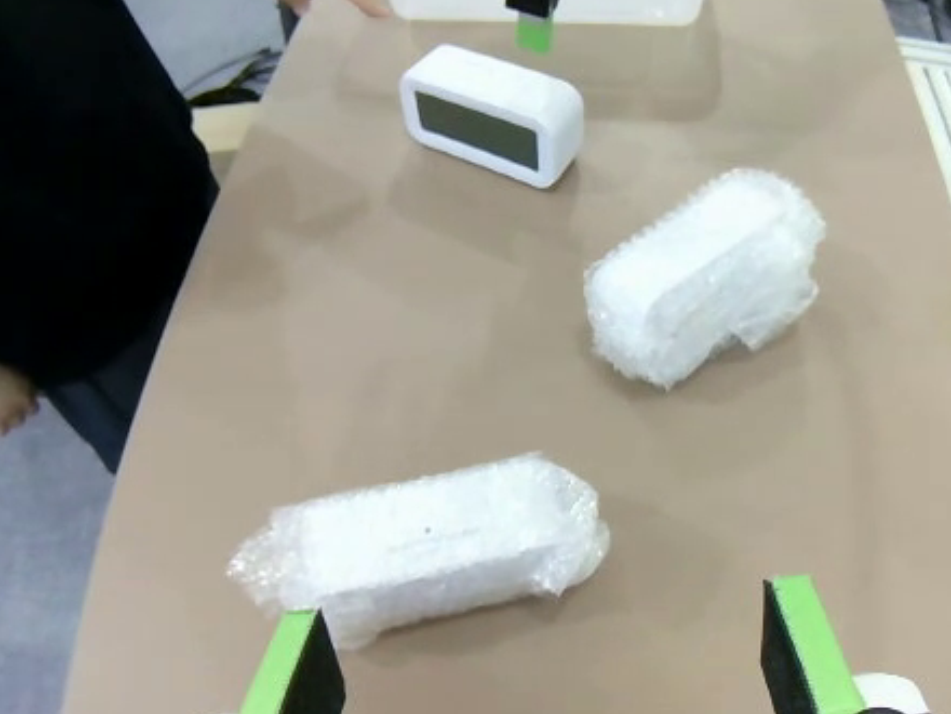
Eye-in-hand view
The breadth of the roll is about 7.2 centimeters.
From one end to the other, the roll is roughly 17.5 centimeters.
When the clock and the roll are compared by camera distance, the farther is the clock.
